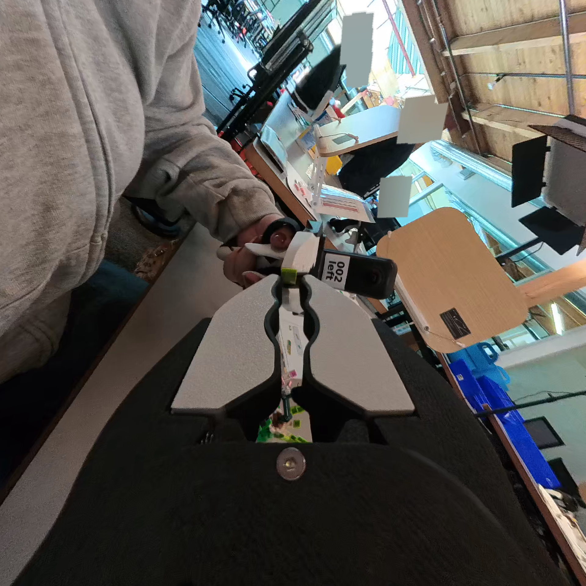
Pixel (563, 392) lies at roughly 113.4 in from the camera.
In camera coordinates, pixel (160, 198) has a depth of 11.8 in.
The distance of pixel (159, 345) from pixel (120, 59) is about 8.4 in.
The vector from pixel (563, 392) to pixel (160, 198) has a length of 173.3 in.
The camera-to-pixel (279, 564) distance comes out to 1.5 in.
